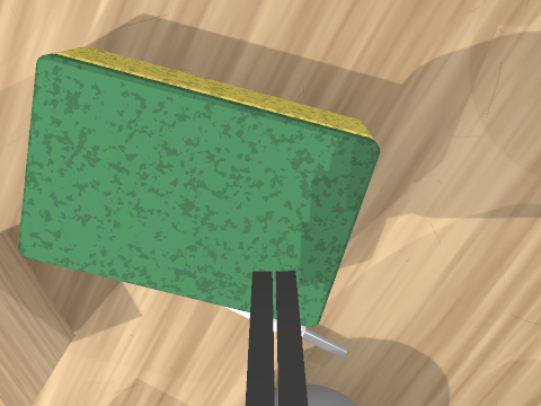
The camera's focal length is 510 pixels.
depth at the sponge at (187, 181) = 0.131 meters
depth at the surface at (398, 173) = 0.161 meters
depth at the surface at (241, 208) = 0.133 meters
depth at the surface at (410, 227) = 0.167 meters
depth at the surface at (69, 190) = 0.133 meters
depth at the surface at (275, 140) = 0.127 meters
